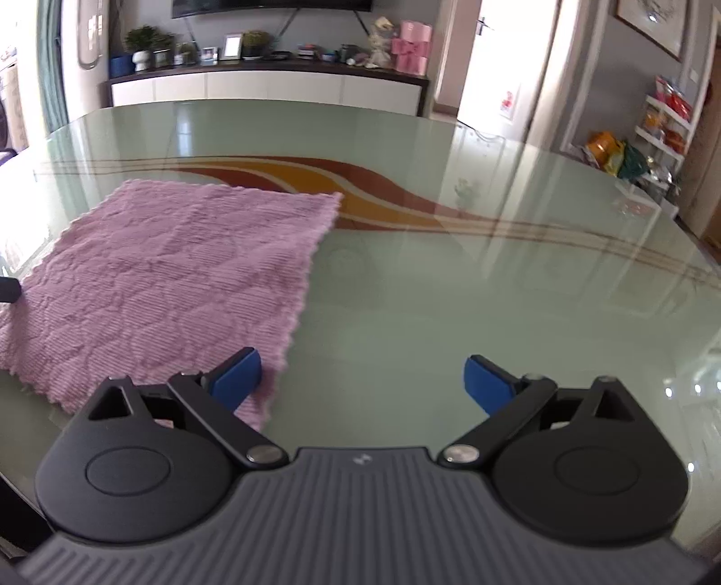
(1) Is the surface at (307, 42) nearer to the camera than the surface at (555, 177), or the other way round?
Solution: the surface at (555, 177)
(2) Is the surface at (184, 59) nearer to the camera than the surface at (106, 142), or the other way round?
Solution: the surface at (106, 142)
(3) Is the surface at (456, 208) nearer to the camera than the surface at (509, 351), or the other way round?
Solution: the surface at (509, 351)
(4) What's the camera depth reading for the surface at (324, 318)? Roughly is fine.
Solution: approx. 18 cm
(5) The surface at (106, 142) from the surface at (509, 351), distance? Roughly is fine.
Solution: approx. 58 cm
